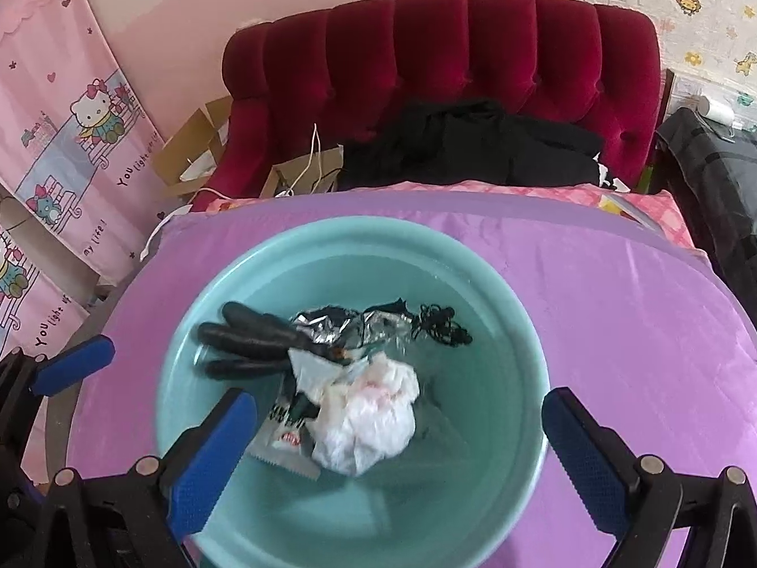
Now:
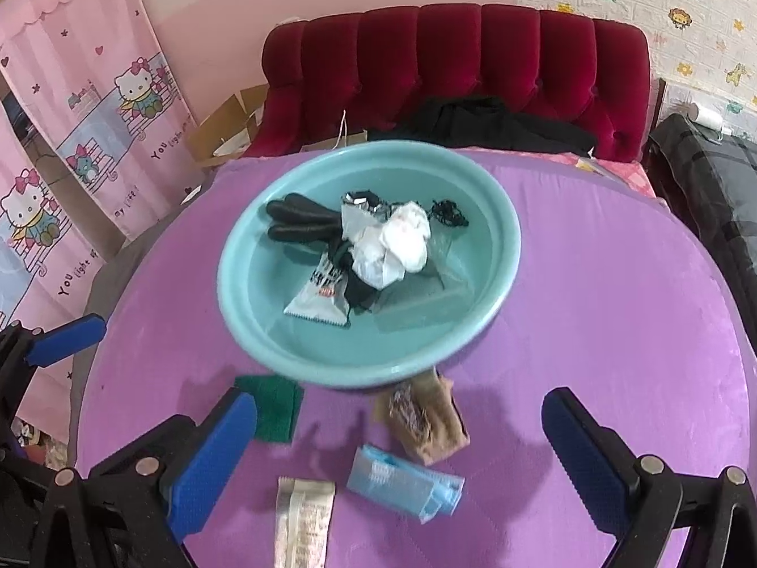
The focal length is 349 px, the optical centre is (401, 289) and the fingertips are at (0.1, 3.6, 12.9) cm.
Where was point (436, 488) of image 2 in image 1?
out of view
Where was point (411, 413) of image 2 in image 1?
out of view
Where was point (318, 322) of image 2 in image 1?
[286, 471]
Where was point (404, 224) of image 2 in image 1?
[378, 395]
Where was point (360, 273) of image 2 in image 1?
[325, 461]
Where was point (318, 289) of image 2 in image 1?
[280, 431]
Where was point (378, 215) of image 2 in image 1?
[345, 343]
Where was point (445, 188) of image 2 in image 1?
[438, 288]
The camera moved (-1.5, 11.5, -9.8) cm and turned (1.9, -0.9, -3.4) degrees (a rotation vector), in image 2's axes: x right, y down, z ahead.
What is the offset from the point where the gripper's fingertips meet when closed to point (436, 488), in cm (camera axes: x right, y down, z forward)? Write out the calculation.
In image 1: out of view, so can't triangulate
Depth ≈ 22.6 cm
Right of the camera ≈ 2.6 cm
Down from the camera ≈ 14.6 cm
Offset = (right, down, depth) - fingertips = (2.6, 14.6, 22.6) - (0.1, 3.6, 12.9) = (2.5, 11.0, 9.7) cm
Between the fingers? no
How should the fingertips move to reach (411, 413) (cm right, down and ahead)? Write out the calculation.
In image 1: out of view, so can't triangulate
Depth ≈ 25.7 cm
Right of the camera ≈ 0.8 cm
Down from the camera ≈ 9.5 cm
Offset = (right, down, depth) - fingertips = (0.8, 9.5, 25.7) - (0.1, 3.6, 12.9) = (0.7, 5.9, 12.8) cm
Between the fingers? no
